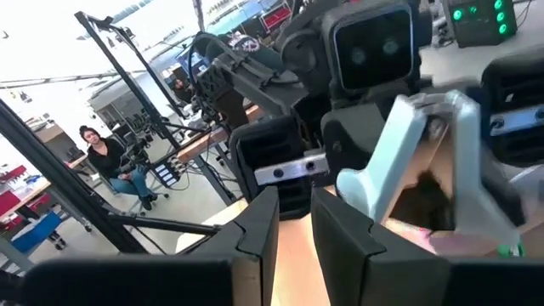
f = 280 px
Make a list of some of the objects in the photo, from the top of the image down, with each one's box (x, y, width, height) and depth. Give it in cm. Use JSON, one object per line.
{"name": "black electronic box", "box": [443, 0, 75, 48], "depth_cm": 290.1}
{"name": "black metal frame", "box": [75, 11, 161, 194], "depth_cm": 226.9}
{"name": "black metal frame", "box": [0, 99, 147, 154], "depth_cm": 59.8}
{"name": "blue bin", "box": [12, 212, 50, 41], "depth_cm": 371.8}
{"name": "black metal frame", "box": [109, 214, 112, 21], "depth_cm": 65.5}

